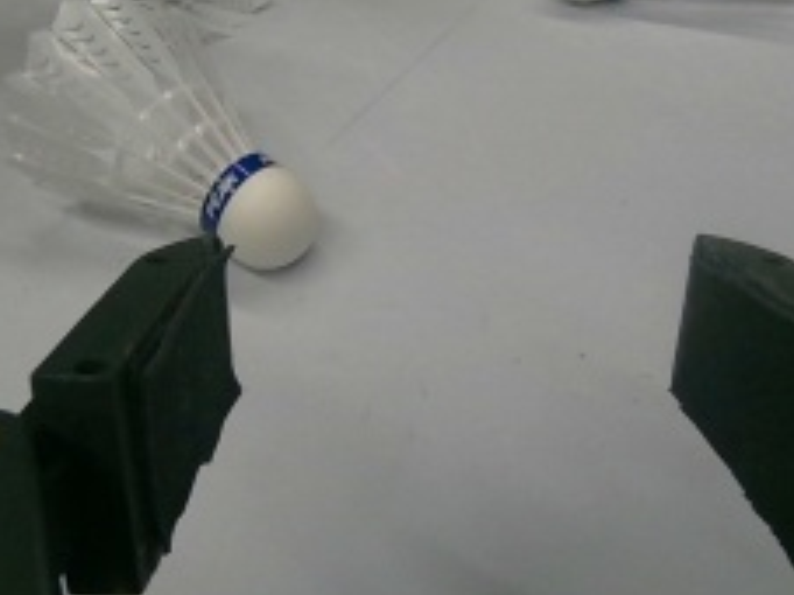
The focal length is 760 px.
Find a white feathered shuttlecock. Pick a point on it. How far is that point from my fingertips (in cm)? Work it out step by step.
Where the fingertips would meet: at (453, 314), depth ≈ 11.2 cm
White feathered shuttlecock: at (124, 134), depth ≈ 18.7 cm
Forward = object depth - fingertip depth = 18.7 - 11.2 = 7.5 cm
Right of the fingertips ≈ -7.5 cm
Down from the fingertips ≈ -4.0 cm
Total distance = √(forward² + right² + down²) = √(7.5² + (-7.5)² + (-4.0)²) = 11.3 cm
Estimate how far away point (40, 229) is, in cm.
22.0
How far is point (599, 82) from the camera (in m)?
0.241
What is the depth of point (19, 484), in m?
0.059
